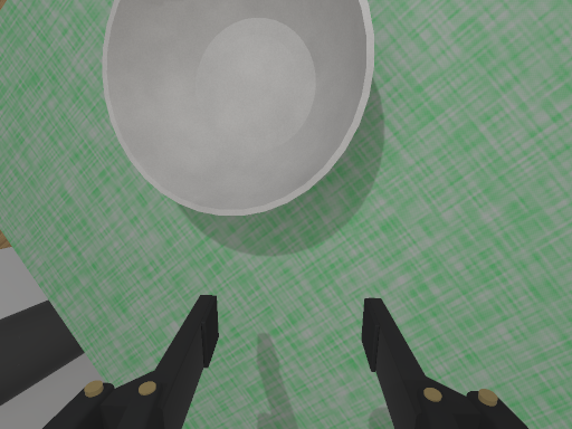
Input: Between the surface at column 76, row 140 and the bowl at pixel column 236, row 95, what's closest to the camera? Answer in a sentence.
Output: Comparing the surface at column 76, row 140 with the bowl at pixel column 236, row 95, the nearer to the camera is the bowl at pixel column 236, row 95.
Input: Of the surface at column 516, row 12 and the surface at column 247, row 371, which one is farther from the camera? Answer in a sentence.
Output: Looking at the surface at column 247, row 371 and the surface at column 516, row 12, the one further back is the surface at column 247, row 371.
Input: Which is the more distant of the surface at column 343, row 349 and the surface at column 559, row 116? Answer in a sentence.
Output: Seen from the camera, of the surface at column 343, row 349 and the surface at column 559, row 116 the further one is the surface at column 343, row 349.
Input: What's the range from the camera to the surface at column 496, row 219? Answer in a sentence.
Output: Along the camera's viewing axis, the surface at column 496, row 219 is 16.9 centimetres out.
Input: What's the range from the camera to the surface at column 249, row 293? Answer in a sentence.
Output: Seen from the camera, the surface at column 249, row 293 lies at a depth of 21.4 centimetres.
Input: how far is it the bowl at pixel column 236, row 95 to the surface at column 76, row 140
Answer in a sentence.
Output: Measured in 3D, the distance from the bowl at pixel column 236, row 95 to the surface at column 76, row 140 is 12.4 centimetres.
